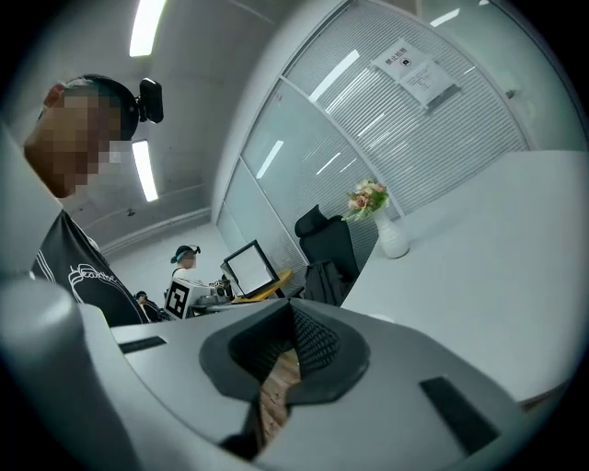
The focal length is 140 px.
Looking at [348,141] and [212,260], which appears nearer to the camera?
[348,141]

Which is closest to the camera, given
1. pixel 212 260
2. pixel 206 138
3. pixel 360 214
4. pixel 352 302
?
pixel 352 302

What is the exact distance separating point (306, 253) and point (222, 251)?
108.10 inches

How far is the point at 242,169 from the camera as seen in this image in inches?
70.75

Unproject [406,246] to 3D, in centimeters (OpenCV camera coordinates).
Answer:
(41.6, 5.7, 43.1)

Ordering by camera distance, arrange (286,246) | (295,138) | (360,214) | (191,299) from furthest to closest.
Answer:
1. (286,246)
2. (295,138)
3. (360,214)
4. (191,299)

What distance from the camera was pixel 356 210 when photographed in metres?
0.477

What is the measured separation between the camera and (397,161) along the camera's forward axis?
2.388ft

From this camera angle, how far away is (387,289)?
0.344 meters

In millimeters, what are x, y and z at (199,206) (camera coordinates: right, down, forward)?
(-2526, -673, 3265)

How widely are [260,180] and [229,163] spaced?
0.791 m

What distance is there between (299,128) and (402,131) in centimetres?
82.6

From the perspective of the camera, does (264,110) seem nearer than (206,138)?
Yes

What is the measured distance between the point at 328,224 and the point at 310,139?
75.0cm

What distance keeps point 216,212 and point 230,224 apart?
611 mm

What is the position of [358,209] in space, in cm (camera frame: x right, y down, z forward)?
(23.0, -8.0, 46.6)

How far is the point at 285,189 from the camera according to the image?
1.437 meters

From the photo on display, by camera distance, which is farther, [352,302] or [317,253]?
[317,253]

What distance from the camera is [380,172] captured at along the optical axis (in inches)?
32.50

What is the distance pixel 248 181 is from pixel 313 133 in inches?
44.60

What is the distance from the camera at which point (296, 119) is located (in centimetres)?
105.0

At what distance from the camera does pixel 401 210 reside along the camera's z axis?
0.808 m

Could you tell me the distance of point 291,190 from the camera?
1.399 meters
